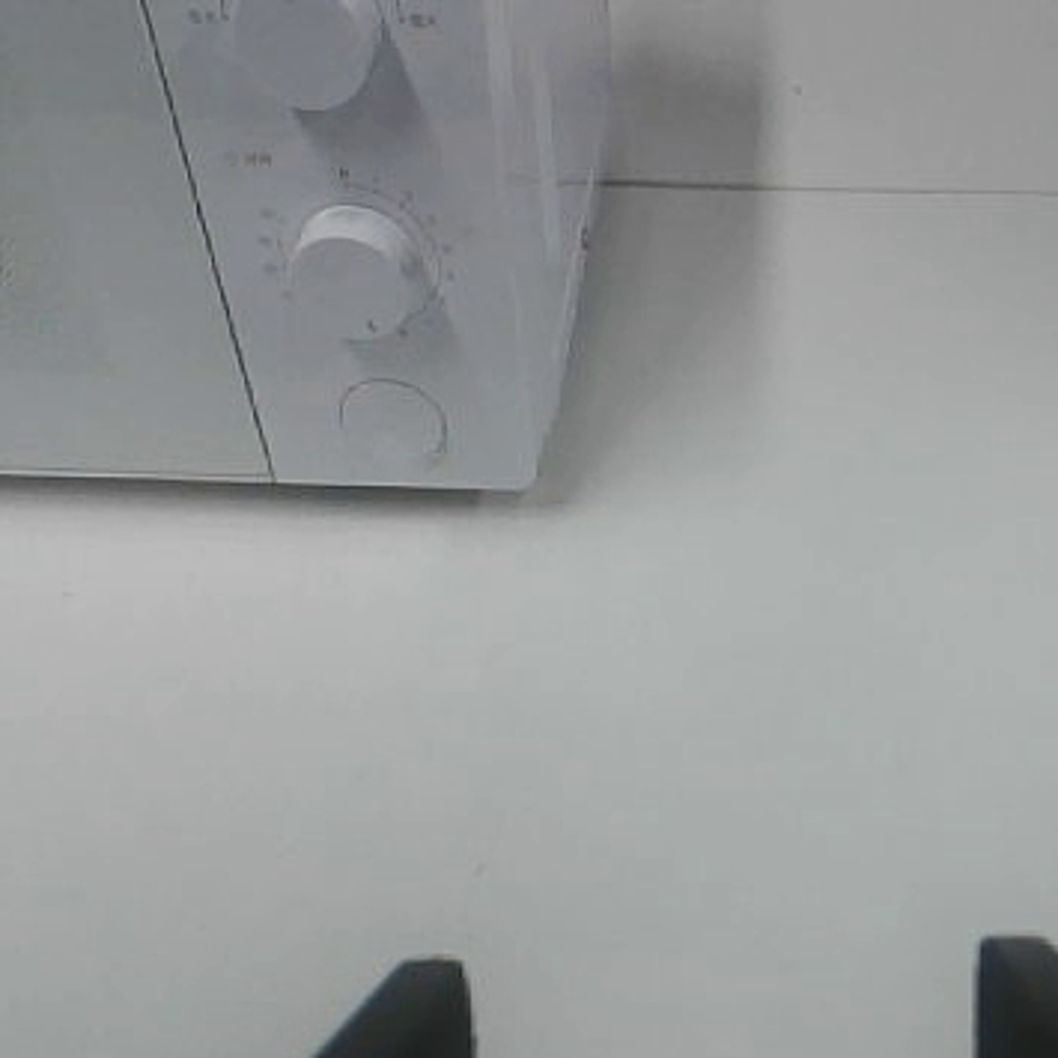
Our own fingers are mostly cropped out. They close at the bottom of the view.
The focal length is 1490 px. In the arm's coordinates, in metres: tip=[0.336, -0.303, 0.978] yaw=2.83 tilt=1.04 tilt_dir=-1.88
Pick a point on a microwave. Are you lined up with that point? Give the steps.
Microwave: pixel (192, 239)
Going straight down, the gripper lands: below the picture
Error right in the picture ≈ -0.149 m
Error up in the picture ≈ 0.332 m
Picture right, in the arm's axes = (cos(yaw), sin(yaw)) = (cos(2.83), sin(2.83)) = (-0.952, 0.307)
Picture up, in the arm's axes = (-sin(yaw), cos(yaw)) = (-0.307, -0.952)
Move = error right × picture right + error up × picture up = -0.149 × (-0.952, 0.307) + 0.332 × (-0.307, -0.952) = (0.040, -0.362) m
Target = tip + move = (0.336, -0.303) + (0.040, -0.362) = (0.376, -0.665) m
Distance to move = √(0.040² + (-0.362)²) = 0.364 m
Lined up (within 0.02 m)? 0.364 ≥ 0.02, so no
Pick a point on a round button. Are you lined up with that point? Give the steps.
Round button: pixel (391, 418)
Going straight down, the gripper lands: below the picture
Error right in the picture ≈ -0.099 m
Error up in the picture ≈ 0.325 m
Picture right, in the arm's axes = (cos(yaw), sin(yaw)) = (cos(2.83), sin(2.83)) = (-0.952, 0.307)
Picture up, in the arm's axes = (-sin(yaw), cos(yaw)) = (-0.307, -0.952)
Move = error right × picture right + error up × picture up = -0.099 × (-0.952, 0.307) + 0.325 × (-0.307, -0.952) = (-0.006, -0.340) m
Target = tip + move = (0.336, -0.303) + (-0.006, -0.340) = (0.330, -0.643) m
Distance to move = √((-0.006)² + (-0.340)²) = 0.340 m
Lined up (within 0.02 m)? 0.340 ≥ 0.02, so no
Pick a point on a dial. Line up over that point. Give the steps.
Dial: pixel (305, 52)
Going straight down, the gripper lands: below the picture
Error right in the picture ≈ -0.100 m
Error up in the picture ≈ 0.321 m
Picture right, in the arm's axes = (cos(yaw), sin(yaw)) = (cos(2.83), sin(2.83)) = (-0.952, 0.307)
Picture up, in the arm's axes = (-sin(yaw), cos(yaw)) = (-0.307, -0.952)
Move = error right × picture right + error up × picture up = -0.100 × (-0.952, 0.307) + 0.321 × (-0.307, -0.952) = (-0.003, -0.336) m
Target = tip + move = (0.336, -0.303) + (-0.003, -0.336) = (0.333, -0.639) m
Distance to move = √((-0.003)² + (-0.336)²) = 0.336 m
Lined up to begin with (within 0.02 m)? 0.336 ≥ 0.02, so no
